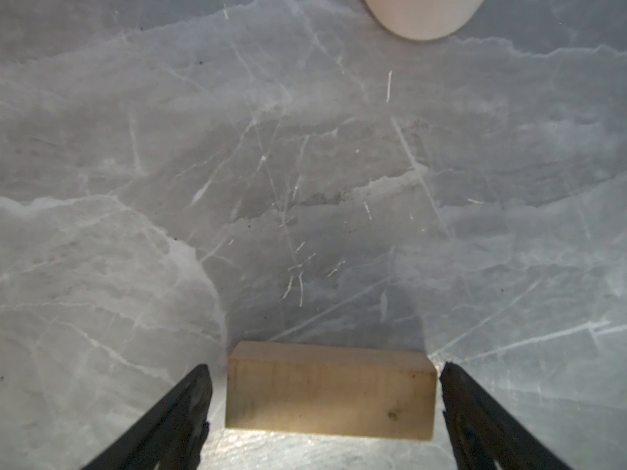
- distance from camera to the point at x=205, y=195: 4.3 in
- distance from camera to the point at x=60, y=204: 4.4 in
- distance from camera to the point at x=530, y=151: 4.0 in
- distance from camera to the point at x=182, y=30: 4.2 in
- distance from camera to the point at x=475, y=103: 4.1 in
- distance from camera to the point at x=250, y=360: 3.8 in
